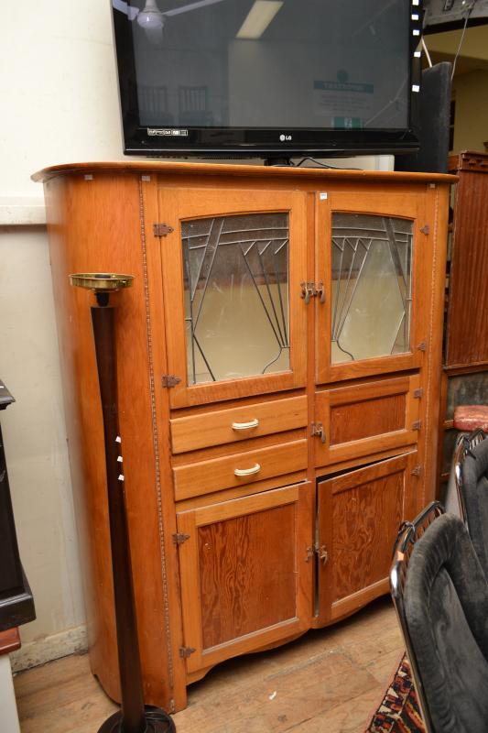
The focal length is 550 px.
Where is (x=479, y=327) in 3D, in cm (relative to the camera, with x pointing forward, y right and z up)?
(230, 98, 16)

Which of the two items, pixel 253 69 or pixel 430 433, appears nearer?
pixel 253 69

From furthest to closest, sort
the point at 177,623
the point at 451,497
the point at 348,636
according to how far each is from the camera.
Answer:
the point at 348,636 → the point at 177,623 → the point at 451,497

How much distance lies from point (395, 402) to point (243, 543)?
731 millimetres

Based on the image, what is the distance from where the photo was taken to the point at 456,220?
2.15 metres

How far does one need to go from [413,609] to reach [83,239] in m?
1.17

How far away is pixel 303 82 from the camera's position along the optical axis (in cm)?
174

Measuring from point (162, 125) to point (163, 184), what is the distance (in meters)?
0.27

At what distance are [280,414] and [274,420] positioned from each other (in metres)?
0.03

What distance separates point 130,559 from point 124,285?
748mm

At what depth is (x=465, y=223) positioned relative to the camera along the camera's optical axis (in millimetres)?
2170

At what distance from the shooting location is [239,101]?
1.68 m

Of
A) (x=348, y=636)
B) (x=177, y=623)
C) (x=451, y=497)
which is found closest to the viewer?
(x=451, y=497)

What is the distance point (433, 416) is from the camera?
205cm

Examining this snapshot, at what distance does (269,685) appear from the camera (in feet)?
5.94

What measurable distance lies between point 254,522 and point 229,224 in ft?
3.02

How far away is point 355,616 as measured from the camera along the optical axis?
2131 millimetres

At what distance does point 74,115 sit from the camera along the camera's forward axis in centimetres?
174

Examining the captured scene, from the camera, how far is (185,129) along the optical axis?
1.64 m

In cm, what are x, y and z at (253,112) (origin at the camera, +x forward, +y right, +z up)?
(170, 3, 78)

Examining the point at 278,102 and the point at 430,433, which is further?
the point at 430,433

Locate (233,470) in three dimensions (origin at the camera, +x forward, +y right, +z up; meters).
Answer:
(1.68, -0.03, -0.32)

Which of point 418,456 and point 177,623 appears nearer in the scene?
point 177,623
